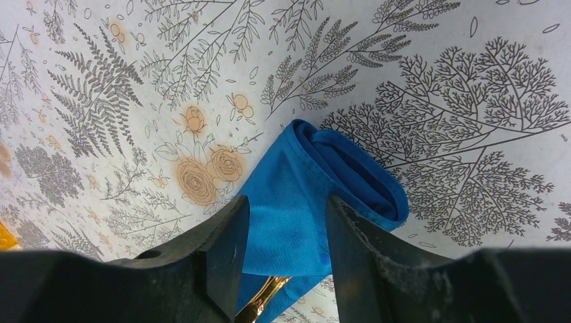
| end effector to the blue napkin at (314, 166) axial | 1.9 cm |
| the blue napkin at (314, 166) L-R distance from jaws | Right: 1.5 cm |
